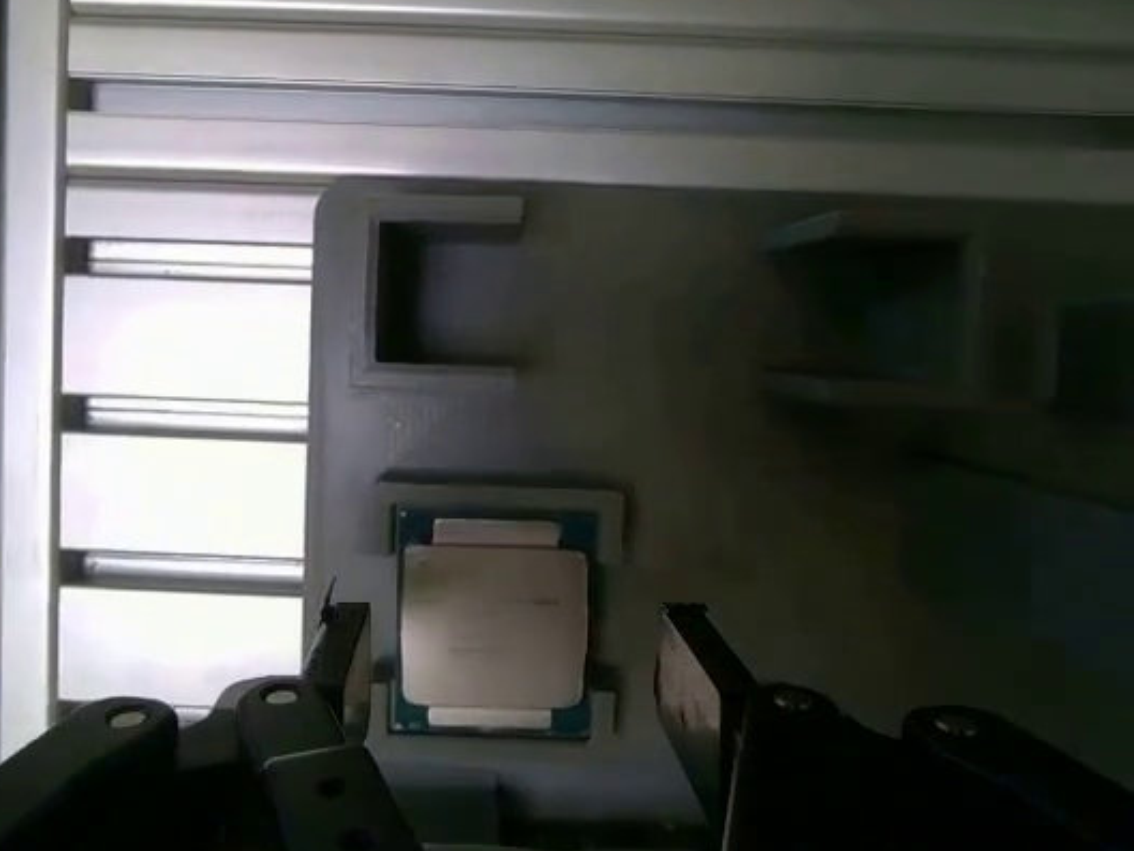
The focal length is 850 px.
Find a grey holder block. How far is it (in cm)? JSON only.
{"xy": [888, 286], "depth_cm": 19.5}
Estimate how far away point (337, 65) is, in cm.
20.7
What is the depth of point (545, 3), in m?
0.206
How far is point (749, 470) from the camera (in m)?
0.205
